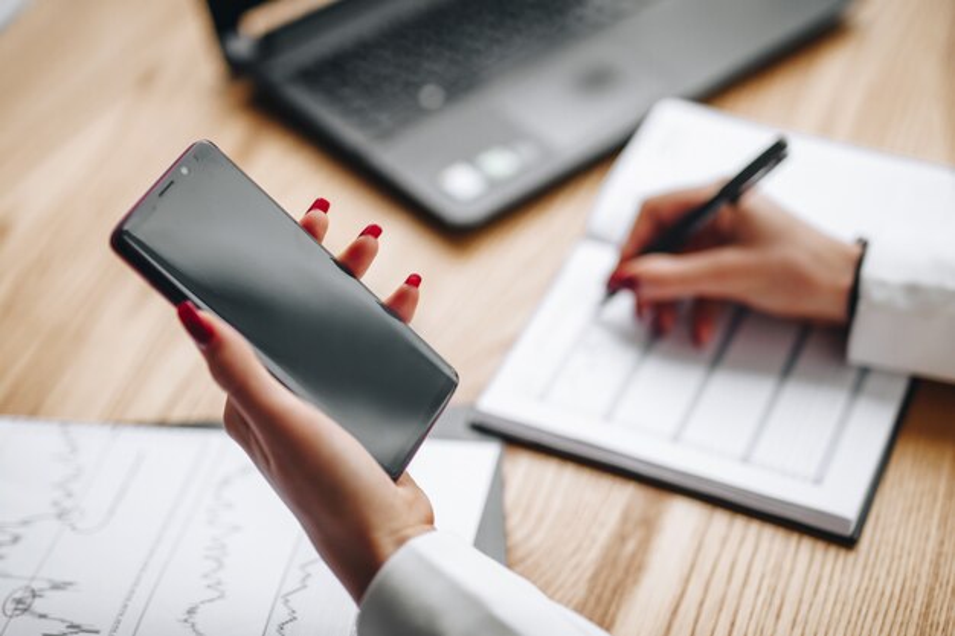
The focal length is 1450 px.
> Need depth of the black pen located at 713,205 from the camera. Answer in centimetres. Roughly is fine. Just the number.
70
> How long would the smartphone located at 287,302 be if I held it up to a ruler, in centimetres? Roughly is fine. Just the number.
15
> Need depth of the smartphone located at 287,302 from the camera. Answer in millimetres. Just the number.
599
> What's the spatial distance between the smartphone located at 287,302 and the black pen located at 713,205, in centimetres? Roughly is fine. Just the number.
22
